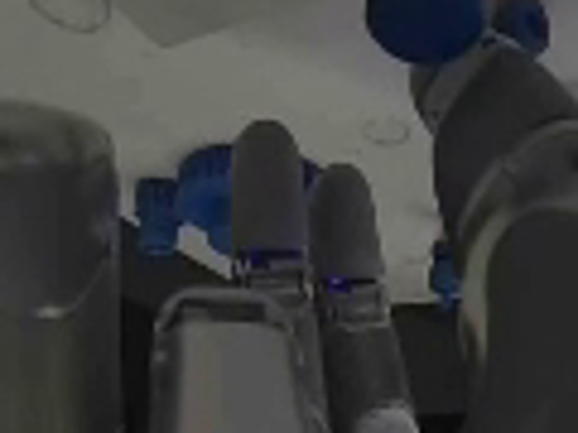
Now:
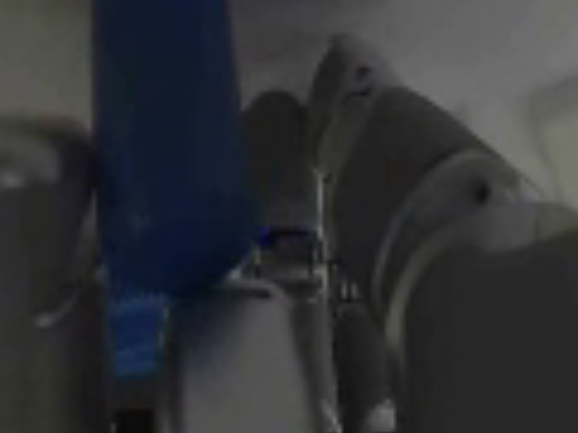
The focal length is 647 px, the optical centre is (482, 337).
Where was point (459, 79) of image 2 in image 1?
out of view
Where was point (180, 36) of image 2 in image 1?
out of view
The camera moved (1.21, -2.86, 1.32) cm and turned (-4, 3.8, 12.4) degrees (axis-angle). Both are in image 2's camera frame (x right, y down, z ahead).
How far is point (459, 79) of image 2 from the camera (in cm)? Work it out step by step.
In image 1: out of view, so can't triangulate
Estimated depth ≈ 14.6 cm
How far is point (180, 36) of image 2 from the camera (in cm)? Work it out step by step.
In image 1: out of view, so can't triangulate
Estimated depth ≈ 6.0 cm
